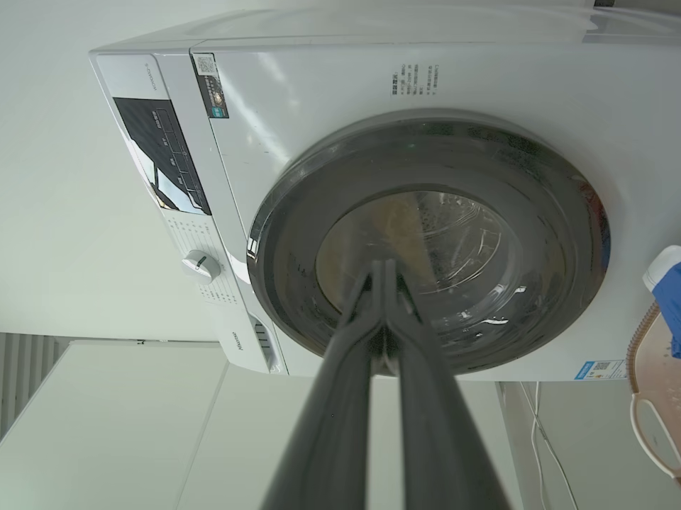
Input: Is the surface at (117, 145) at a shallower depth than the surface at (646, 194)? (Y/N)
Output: N
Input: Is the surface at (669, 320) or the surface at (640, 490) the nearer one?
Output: the surface at (669, 320)
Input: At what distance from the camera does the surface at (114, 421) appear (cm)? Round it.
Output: roughly 132 cm
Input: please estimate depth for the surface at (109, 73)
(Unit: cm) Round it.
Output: roughly 40 cm
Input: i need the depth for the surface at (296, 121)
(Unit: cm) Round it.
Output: roughly 39 cm
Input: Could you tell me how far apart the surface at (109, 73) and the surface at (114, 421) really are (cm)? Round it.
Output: roughly 133 cm
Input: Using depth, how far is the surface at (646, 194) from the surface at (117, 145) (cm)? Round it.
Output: roughly 124 cm
